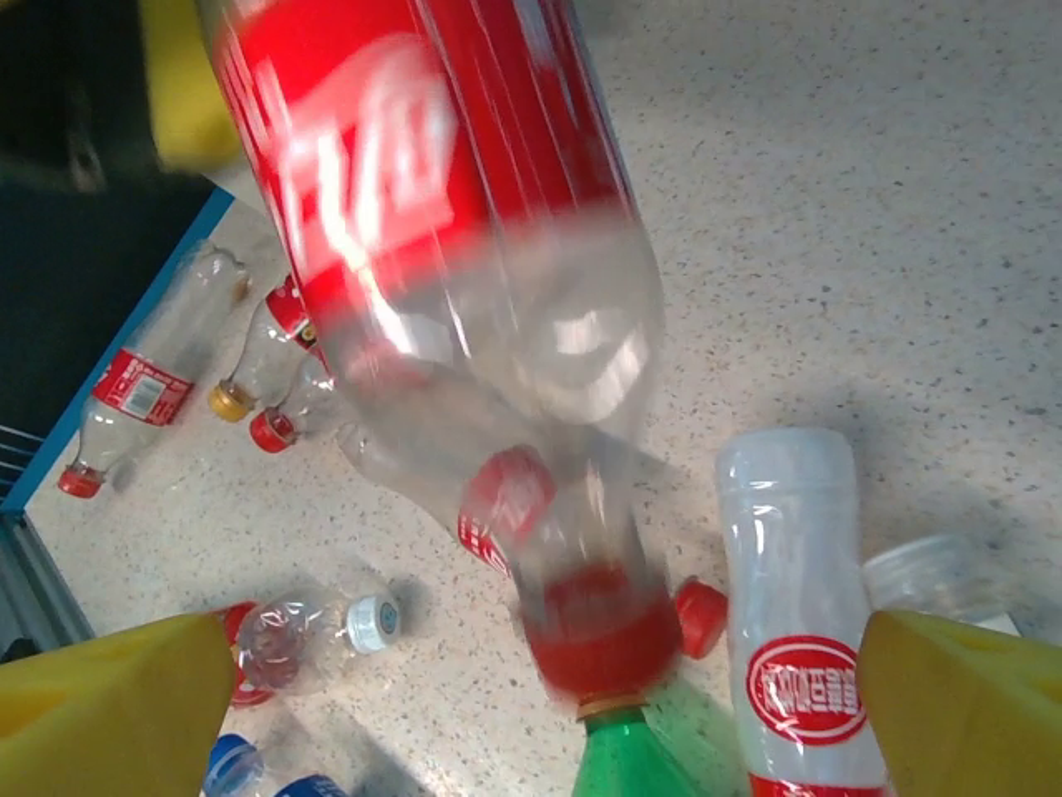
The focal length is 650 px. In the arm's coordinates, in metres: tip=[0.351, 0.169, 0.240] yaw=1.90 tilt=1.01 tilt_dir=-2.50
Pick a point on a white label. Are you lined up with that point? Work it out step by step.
White label: pixel (808, 689)
Where the gripper would land, going straight down: (759, 700)
Gap right in the picture ≈ 0.018 m
Gap up in the picture ≈ 0.002 m
Picture right, in the arm's axes = (cos(yaw), sin(yaw)) = (cos(1.90), sin(1.90)) = (-0.323, 0.946)
Picture up, in the arm's axes = (-sin(yaw), cos(yaw)) = (-0.946, -0.323)
Move = gap right * picture right + gap up * picture up = 0.018 * (-0.323, 0.946) + 0.002 * (-0.946, -0.323) = (-0.008, 0.016) m
Target = tip + move = (0.351, 0.169) + (-0.008, 0.016) = (0.343, 0.185) m
Distance to move = sqrt((-0.008)^2 + 0.016^2) = 0.018 m
Lined up (within 0.02 m)? 0.018 < 0.02, so yes
